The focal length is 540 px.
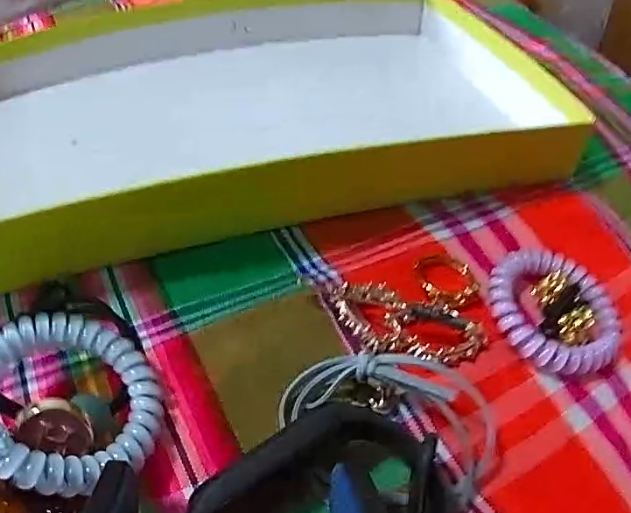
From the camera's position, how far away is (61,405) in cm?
11.7

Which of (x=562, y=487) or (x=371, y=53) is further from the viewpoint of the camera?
(x=371, y=53)

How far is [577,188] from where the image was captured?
0.228m

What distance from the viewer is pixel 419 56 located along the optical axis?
29.2 centimetres

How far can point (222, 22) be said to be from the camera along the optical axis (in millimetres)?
272

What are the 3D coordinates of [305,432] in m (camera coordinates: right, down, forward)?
(-0.002, 0.041, 0.122)

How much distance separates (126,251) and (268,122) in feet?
0.309

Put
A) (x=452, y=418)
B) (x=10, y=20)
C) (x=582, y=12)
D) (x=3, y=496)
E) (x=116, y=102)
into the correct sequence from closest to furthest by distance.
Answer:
(x=3, y=496), (x=452, y=418), (x=116, y=102), (x=10, y=20), (x=582, y=12)

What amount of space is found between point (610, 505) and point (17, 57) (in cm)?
31.4

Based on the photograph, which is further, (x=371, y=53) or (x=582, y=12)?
(x=582, y=12)

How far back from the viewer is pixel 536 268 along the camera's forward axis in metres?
0.184

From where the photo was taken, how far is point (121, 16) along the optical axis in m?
0.248

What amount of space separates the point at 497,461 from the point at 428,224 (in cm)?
9.2

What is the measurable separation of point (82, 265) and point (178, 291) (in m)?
0.033

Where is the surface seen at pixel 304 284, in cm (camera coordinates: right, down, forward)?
(-0.4, 0.9, 17.1)

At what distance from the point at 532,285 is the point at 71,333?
154 millimetres

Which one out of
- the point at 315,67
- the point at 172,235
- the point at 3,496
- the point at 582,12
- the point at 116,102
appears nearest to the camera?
the point at 3,496

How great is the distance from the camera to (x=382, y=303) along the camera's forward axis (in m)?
0.170

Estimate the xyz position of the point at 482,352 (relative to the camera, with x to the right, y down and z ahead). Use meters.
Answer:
(0.053, 0.029, 0.163)

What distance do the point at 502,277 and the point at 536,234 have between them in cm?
4.1

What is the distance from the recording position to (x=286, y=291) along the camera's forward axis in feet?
0.555

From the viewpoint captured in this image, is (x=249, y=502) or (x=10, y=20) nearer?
(x=249, y=502)

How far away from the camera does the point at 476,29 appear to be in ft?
0.880
